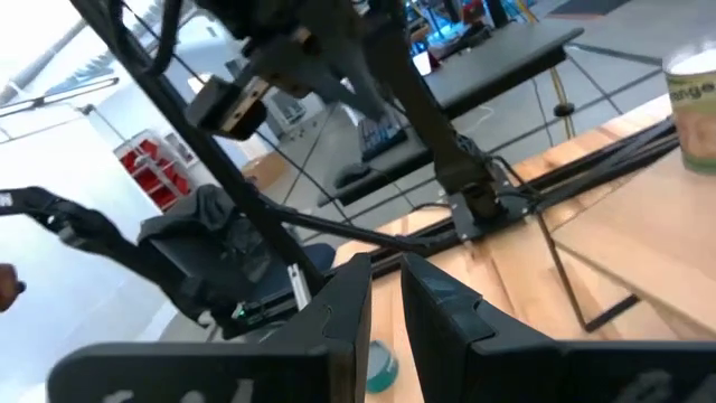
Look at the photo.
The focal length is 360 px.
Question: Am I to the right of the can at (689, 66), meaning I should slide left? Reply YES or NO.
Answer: NO

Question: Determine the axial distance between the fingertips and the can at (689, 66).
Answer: 214 mm

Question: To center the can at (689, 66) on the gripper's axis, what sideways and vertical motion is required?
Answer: 259 mm to the right, then 57 mm up

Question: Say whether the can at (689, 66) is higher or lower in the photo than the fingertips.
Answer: higher

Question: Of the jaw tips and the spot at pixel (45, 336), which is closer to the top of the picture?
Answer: the jaw tips

